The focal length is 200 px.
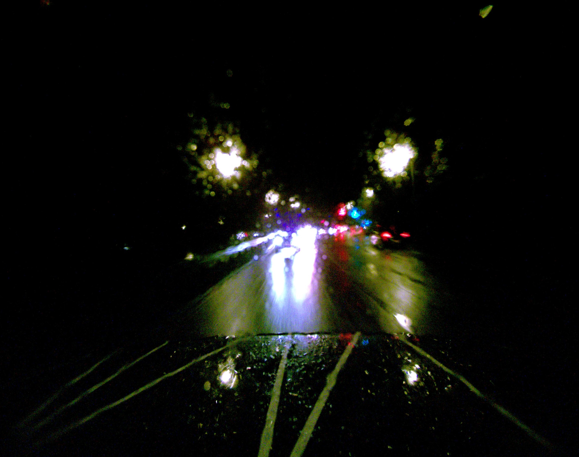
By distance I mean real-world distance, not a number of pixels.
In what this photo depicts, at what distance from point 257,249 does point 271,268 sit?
21.3ft

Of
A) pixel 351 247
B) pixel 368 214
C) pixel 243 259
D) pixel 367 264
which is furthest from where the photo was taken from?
pixel 368 214

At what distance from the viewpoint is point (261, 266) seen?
8910mm

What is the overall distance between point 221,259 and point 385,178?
32045mm

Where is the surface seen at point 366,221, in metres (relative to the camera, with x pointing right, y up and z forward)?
(20.91, 2.49, 55.85)

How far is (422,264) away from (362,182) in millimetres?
21970

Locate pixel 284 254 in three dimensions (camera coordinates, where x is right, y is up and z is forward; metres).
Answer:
(-0.38, -1.57, 13.34)

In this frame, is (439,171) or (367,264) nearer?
(367,264)

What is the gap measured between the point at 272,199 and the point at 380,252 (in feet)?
117

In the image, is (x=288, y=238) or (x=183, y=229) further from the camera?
(x=288, y=238)

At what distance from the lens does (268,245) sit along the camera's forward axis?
1792 cm

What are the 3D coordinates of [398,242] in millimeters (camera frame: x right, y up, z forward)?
(6869, -721, 12982)

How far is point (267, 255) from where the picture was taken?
12493 millimetres

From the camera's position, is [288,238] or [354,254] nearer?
[354,254]

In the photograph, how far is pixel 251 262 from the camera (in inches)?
373

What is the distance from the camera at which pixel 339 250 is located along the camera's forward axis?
14567mm

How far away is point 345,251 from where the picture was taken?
13968mm

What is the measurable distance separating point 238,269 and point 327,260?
474 centimetres

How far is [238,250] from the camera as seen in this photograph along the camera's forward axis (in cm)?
914

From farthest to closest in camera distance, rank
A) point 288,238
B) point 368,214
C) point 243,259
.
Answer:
point 368,214, point 288,238, point 243,259

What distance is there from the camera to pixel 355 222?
56.9 metres

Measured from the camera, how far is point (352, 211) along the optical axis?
56963 mm

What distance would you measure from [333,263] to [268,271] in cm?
311
